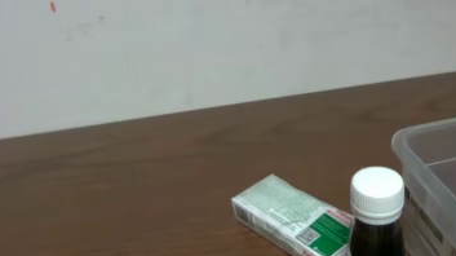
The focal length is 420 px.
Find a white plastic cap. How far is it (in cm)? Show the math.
Location: (377, 186)
Edges: (377, 167), (377, 224)
Apparent size = 224 - 167 = 57 px
True size ≈ 3.2 cm
Depth = focal length × true size / apparent size = 420 × 3.2 / 57 = 23.6 cm
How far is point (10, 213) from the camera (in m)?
0.437
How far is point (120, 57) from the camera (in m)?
0.567
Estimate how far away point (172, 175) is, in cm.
47.1
